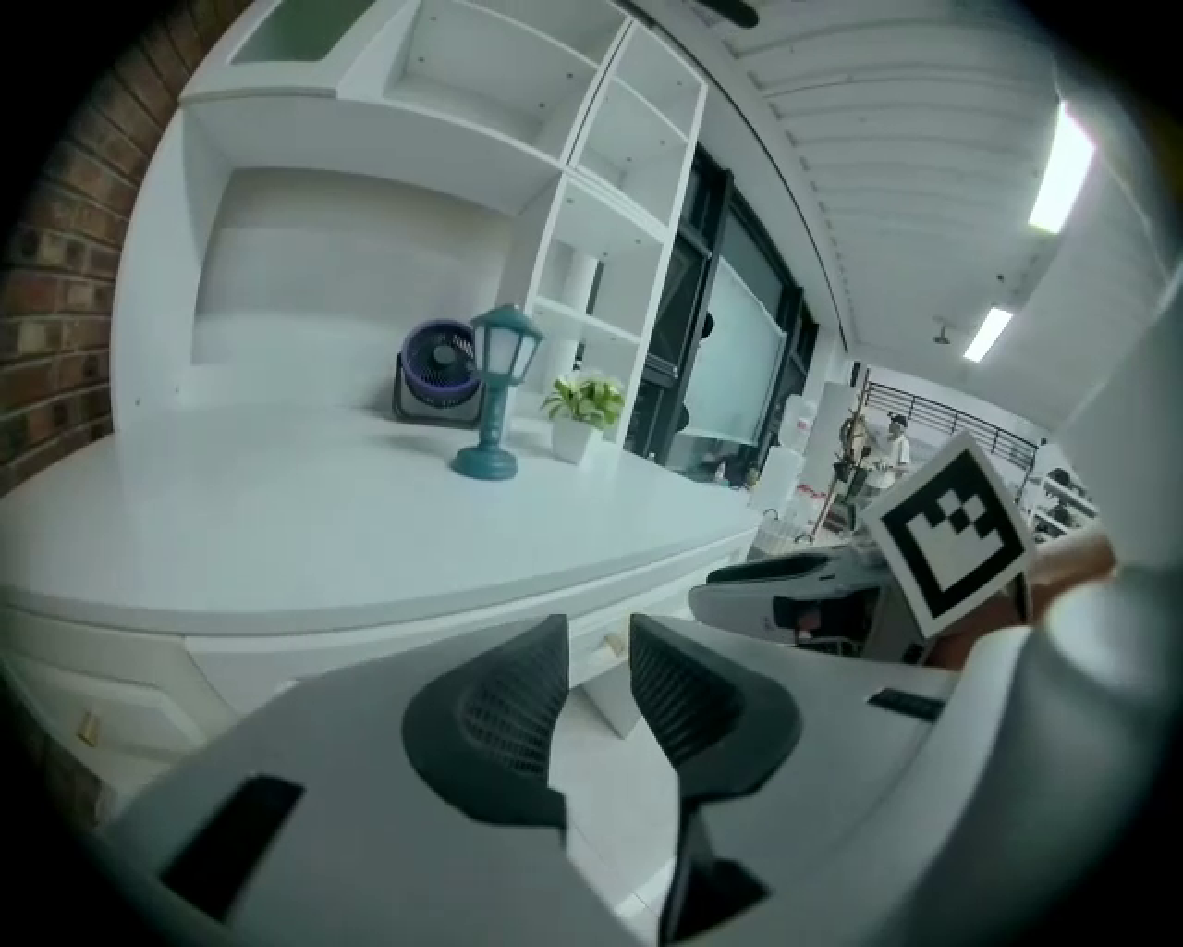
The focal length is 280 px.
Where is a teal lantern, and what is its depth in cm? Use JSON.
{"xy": [507, 337], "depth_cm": 25.3}
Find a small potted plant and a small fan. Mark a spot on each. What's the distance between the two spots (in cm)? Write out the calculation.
Small potted plant: pixel (585, 402), depth ≈ 39.3 cm
Small fan: pixel (437, 385), depth ≈ 44.0 cm
Offset in the image plane ≈ 26.9 cm
Depth offset = 44.0 − 39.3 = 4.7 cm
Straight-line distance = √(offset in the image plane² + depth offset²) = √(26.9² + 4.7²) = 27.3 cm
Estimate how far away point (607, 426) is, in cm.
42.3
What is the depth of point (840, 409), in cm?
264.6
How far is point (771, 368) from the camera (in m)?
2.49
